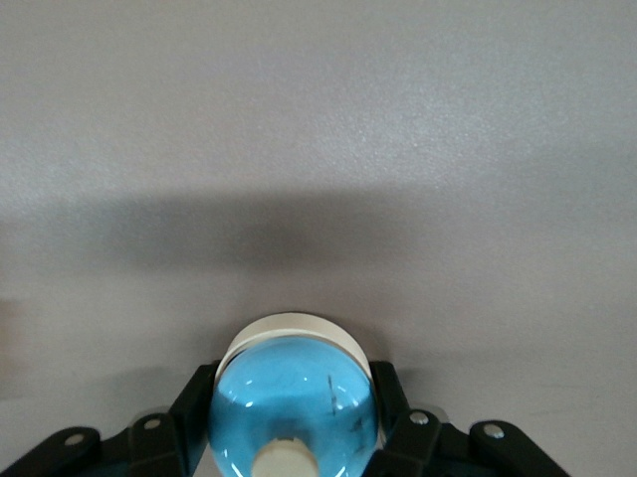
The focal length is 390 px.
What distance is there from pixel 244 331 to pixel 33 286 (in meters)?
0.088

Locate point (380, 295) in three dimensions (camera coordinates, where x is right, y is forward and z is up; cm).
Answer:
(2.3, 14.6, -2.1)

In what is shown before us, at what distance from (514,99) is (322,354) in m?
0.109

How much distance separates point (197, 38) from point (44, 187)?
0.267 ft

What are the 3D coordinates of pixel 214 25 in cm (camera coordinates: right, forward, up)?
(-3.7, 13.4, 7.6)

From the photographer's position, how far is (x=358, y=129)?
0.450 ft

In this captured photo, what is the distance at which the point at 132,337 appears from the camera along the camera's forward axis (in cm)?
15.3

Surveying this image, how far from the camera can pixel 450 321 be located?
14.6 centimetres

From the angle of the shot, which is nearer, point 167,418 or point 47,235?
point 167,418

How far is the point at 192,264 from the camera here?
0.148 meters

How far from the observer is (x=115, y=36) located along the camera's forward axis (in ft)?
0.447

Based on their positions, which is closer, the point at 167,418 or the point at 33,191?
the point at 167,418

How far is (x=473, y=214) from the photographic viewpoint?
0.458ft

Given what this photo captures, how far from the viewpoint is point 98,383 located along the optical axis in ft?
0.516

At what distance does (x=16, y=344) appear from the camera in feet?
0.513

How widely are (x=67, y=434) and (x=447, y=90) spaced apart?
15.7 centimetres

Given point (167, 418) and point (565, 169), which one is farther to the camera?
point (565, 169)

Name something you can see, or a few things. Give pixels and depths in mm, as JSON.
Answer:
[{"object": "blue bell", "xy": [295, 413], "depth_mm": 117}]
